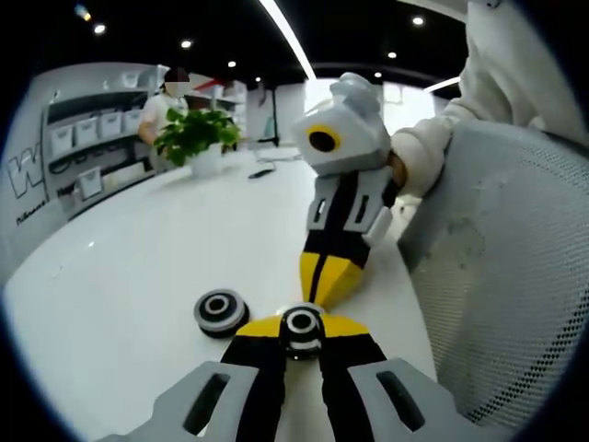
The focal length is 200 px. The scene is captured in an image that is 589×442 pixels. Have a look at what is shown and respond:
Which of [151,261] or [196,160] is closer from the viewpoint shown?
[151,261]

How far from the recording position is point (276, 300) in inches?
6.43

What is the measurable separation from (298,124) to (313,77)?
5.410 metres

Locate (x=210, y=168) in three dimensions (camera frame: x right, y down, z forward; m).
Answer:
(-0.353, -0.227, 0.704)

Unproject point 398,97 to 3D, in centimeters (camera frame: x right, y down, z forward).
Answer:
(264.5, -339.4, 384.3)

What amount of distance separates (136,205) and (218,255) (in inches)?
18.79

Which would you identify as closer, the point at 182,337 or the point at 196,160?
the point at 182,337

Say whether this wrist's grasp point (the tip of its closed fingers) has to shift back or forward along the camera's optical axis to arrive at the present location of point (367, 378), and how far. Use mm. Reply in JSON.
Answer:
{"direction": "back", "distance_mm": 67}

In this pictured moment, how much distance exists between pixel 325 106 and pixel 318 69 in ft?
17.477

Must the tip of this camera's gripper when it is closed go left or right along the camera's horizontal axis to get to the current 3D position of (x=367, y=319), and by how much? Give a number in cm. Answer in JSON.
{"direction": "right", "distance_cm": 5.2}

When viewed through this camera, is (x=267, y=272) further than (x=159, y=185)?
No

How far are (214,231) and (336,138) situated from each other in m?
0.227

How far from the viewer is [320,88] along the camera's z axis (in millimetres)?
4215

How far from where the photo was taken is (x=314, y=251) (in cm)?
16.3

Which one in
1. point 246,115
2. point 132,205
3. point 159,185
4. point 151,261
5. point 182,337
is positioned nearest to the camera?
point 182,337

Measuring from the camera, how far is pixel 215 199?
0.431m

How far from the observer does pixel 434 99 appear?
3.528m

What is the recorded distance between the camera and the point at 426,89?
3.458 metres

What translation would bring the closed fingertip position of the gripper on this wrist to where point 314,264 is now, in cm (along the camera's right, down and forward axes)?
(0.9, -2.7, 4.0)

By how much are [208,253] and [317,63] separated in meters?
4.959

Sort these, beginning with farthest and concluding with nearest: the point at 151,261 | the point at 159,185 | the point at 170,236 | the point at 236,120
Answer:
the point at 236,120, the point at 159,185, the point at 170,236, the point at 151,261

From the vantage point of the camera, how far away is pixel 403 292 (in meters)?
0.160

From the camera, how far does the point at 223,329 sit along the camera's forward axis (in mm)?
117

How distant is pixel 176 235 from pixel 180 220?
6.6 centimetres

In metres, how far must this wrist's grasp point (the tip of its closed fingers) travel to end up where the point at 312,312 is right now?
0.014

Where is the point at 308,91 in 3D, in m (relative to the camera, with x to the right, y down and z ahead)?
(0.266, -3.541, 4.292)

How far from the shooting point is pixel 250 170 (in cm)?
73.5
